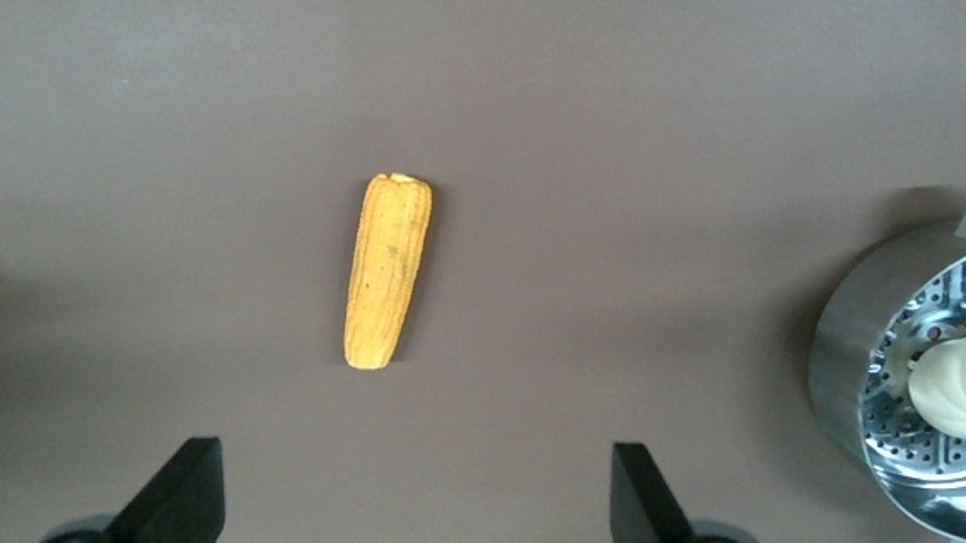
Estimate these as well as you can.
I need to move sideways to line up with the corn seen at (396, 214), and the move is 4 cm left.
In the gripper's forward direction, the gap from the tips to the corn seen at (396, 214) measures 33 cm.
